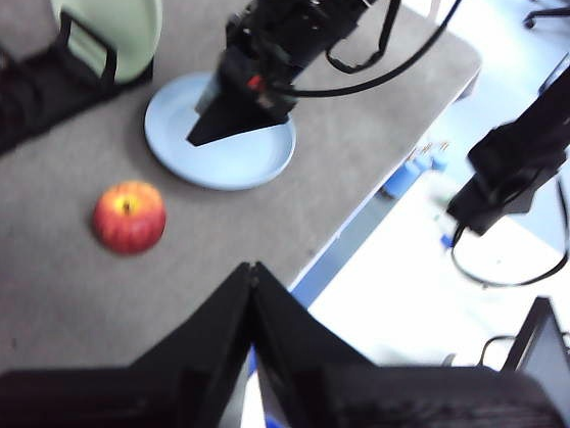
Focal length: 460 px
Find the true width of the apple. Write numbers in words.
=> Eight centimetres.
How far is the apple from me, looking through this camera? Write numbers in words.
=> Forty-nine centimetres.
